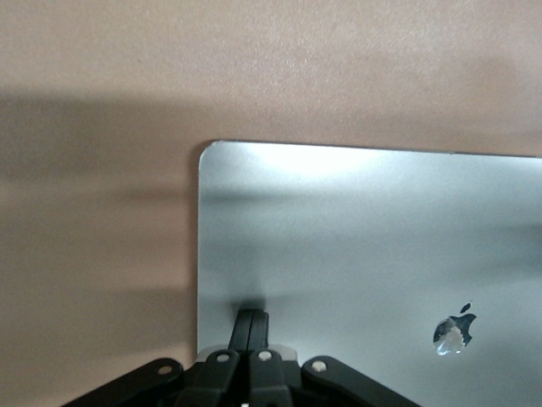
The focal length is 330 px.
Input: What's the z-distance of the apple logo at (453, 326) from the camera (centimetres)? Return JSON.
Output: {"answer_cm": 20.2}
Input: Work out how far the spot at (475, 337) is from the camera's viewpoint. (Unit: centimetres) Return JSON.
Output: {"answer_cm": 21.1}
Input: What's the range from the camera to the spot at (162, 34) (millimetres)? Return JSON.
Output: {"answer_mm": 120}
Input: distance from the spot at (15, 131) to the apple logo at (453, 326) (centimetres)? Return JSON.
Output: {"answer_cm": 24.4}
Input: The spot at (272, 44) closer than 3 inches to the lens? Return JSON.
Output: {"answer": false}
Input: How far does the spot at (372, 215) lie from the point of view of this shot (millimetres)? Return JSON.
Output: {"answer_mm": 161}
